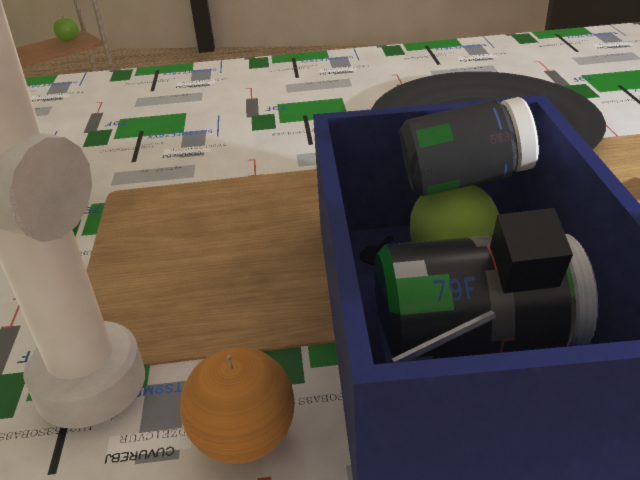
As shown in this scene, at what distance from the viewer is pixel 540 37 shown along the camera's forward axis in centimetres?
101.2

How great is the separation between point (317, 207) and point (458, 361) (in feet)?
1.17

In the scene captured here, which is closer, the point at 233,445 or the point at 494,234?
the point at 233,445

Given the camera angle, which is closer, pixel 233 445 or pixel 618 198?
pixel 233 445

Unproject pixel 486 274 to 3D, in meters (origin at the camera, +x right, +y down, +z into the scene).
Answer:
(0.108, 0.022, 0.418)

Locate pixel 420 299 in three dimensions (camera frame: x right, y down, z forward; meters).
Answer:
(0.064, 0.038, 0.412)

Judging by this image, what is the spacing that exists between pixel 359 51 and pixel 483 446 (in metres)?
0.78

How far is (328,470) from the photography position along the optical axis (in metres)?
0.41

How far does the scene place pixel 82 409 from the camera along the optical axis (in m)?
0.43

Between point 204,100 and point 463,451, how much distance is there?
664 mm

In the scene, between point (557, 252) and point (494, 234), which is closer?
point (557, 252)

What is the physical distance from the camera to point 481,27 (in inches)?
139.59

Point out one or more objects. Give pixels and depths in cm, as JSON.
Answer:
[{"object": "jar", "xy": [471, 289], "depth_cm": 41.4}, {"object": "cube", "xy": [530, 250], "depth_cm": 38.6}]

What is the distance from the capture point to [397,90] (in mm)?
835

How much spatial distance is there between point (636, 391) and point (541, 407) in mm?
48

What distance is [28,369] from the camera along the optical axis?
1.457ft

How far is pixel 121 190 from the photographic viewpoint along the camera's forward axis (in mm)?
699

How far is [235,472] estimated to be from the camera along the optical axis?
41.3 cm
